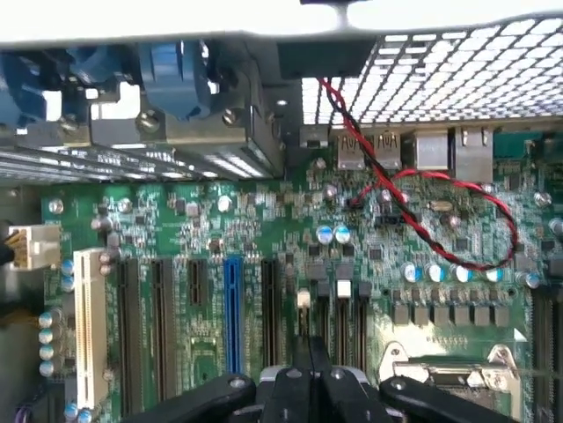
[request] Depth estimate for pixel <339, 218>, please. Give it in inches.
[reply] 7.6
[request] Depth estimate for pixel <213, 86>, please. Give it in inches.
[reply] 3.2
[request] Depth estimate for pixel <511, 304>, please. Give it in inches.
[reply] 7.3
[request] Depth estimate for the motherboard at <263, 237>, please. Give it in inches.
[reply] 7.7
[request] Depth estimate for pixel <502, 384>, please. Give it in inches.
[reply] 7.2
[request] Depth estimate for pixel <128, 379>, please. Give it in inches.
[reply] 7.6
